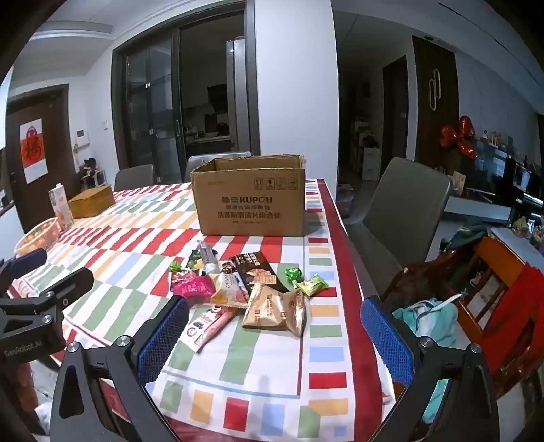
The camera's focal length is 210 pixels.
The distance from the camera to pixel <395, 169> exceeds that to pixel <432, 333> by 1.3 ft.
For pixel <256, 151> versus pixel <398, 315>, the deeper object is pixel <256, 151>.
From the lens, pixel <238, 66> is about 4.3 ft away.
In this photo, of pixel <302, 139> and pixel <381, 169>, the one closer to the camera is pixel <302, 139>.
